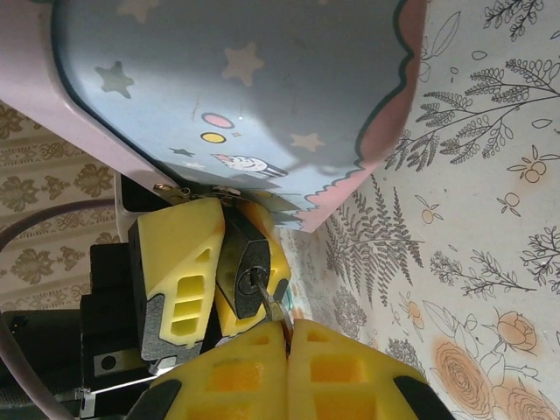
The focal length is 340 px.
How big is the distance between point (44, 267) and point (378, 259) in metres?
0.667

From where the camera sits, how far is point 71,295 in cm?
65.6

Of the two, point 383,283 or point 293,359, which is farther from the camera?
point 383,283

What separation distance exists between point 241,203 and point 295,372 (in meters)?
0.073

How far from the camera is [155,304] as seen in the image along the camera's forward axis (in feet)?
0.396

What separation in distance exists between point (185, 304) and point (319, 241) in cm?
23.5

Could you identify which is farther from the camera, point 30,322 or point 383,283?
point 383,283

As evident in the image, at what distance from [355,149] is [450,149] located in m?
0.111

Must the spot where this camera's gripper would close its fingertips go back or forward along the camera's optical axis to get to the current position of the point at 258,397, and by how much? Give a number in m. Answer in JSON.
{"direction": "back", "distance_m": 0.035}

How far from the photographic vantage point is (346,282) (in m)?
0.306

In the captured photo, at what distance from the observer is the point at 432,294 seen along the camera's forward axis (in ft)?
0.634

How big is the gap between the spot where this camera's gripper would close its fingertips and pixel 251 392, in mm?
34

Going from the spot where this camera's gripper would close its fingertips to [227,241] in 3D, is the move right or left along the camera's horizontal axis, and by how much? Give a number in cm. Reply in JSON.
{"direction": "left", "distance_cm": 2.0}

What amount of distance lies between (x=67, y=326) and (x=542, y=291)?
243 millimetres

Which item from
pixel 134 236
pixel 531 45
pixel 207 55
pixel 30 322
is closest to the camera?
pixel 207 55

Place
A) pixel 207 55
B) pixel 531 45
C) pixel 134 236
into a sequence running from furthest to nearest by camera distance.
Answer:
pixel 134 236 → pixel 531 45 → pixel 207 55

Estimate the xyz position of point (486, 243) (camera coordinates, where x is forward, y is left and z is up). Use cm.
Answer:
(14.9, -8.9, -1.5)

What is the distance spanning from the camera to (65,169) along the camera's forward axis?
67.0 cm

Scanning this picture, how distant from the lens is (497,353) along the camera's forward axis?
15.6cm

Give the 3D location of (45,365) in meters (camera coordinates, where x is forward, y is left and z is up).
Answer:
(0.188, 0.132, -0.087)

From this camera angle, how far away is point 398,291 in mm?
226

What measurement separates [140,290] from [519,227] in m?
0.148

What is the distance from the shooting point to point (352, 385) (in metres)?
0.062

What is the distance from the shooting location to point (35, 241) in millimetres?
648

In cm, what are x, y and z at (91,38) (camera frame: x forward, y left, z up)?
(5.3, 3.0, 2.7)

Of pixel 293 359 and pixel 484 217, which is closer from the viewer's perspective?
pixel 293 359

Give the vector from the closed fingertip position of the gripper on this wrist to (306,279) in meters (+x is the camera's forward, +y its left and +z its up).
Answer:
(0.333, -0.029, -0.051)
